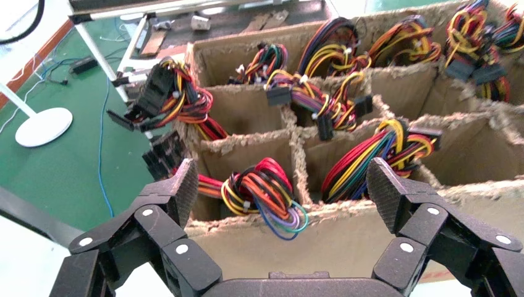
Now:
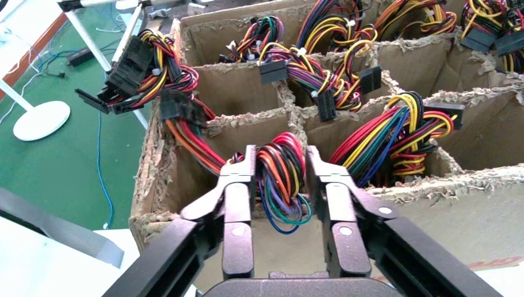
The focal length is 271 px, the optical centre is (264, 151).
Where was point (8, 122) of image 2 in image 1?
[10, 128]
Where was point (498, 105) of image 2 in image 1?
[475, 128]
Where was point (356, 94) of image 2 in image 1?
[352, 117]
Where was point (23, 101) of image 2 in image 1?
[26, 107]
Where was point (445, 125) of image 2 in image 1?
[426, 147]
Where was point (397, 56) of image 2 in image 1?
[388, 82]
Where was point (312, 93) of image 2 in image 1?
[313, 116]
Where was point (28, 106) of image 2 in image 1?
[31, 112]
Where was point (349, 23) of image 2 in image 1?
[346, 50]
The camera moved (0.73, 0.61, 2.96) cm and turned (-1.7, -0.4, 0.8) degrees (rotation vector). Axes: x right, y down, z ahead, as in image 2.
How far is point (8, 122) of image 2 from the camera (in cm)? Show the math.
Match in image 1: (10, 128)
Lens distortion: small
With the camera's turn undone = (10, 128) rotated by (1.7, 0.4, -0.8) degrees = (12, 124)
Parallax in x = 12 - 8 = 4 px, too small to triangulate
Depth: about 206.7 cm
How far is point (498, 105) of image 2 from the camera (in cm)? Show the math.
Match in image 1: (475, 128)
Lens distortion: small
With the camera's turn undone = (475, 128) rotated by (1.7, 0.4, -0.8) degrees = (478, 117)
Parallax in x = 478 - 498 = -20 px
Pixels from centre = 478 - 264 = 214 px
Depth = (focal length * move right - pixels from centre * move ahead) / parallax = (271 * 0.73 - 214 * 2.96) / (-20) = (197.83 - 633.44) / (-20) = -435.61 / (-20) = 21.8 cm
